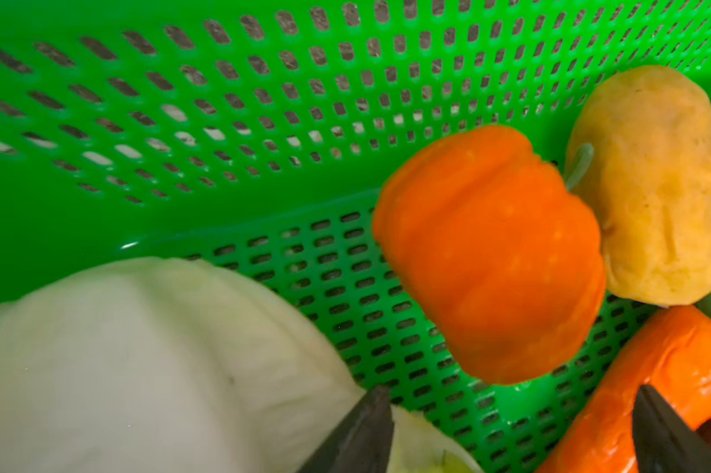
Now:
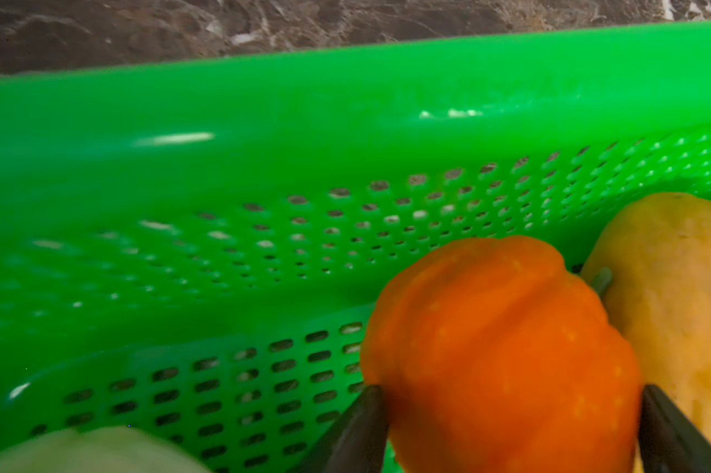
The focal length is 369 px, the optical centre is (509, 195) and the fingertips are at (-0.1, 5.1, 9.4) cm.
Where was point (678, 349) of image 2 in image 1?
[644, 170]
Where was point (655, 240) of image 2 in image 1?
[616, 99]
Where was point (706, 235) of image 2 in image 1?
[657, 86]
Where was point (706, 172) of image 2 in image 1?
[668, 48]
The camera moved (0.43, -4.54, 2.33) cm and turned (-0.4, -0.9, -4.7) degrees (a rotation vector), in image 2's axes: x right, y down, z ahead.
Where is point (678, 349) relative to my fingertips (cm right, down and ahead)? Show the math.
In image 1: (644, 170)
Lens distortion: small
Corrected for the turn = (644, 170) rotated by (0.4, 0.9, 4.7) degrees = (652, 179)
Parallax in y = 179 − 349 = -170 px
Pixels from centre = 179 − 195 = -16 px
Depth = (focal length × move down − pixels from centre × move ahead) / parallax = (369 × (-4.54) − (-16) × 2.33) / (-170) = (-1675.26 − (-37.28)) / (-170) = -1637.98 / (-170) = 9.6 cm
Right of the camera ≈ 4.4 cm
Down from the camera ≈ 3.8 cm
From the fingertips = (right, down, depth) − fingertips = (4.4, 3.8, 9.6) − (-0.1, 5.1, 9.4) = (4.5, -1.3, 0.2) cm
Would the fingertips close on that exact spot? maybe
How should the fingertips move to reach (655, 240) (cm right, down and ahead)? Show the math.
In image 1: (616, 99)
Lens distortion: small
Corrected for the turn = (616, 99) rotated by (0.4, 0.9, 4.7) degrees = (630, 105)
Parallax in y = 105 − 240 = -135 px
Pixels from centre = 105 − 195 = -90 px
Depth = (focal length × move down − pixels from centre × move ahead) / parallax = (369 × (-4.54) − (-90) × 2.33) / (-135) = (-1675.26 − (-209.7)) / (-135) = -1465.56 / (-135) = 10.9 cm
Right of the camera = (x − centre x) × depth / focal length = (655 − 509) × 10.9 / 369 = 4.3 cm
Down from the camera = (y − centre y) × depth / focal length = (240 − 195) × 10.9 / 369 = 1.3 cm
From the fingertips = (right, down, depth) − fingertips = (4.3, 1.3, 10.9) − (-0.1, 5.1, 9.4) = (4.4, -3.8, 1.5) cm
Would the fingertips close on that exact spot? no
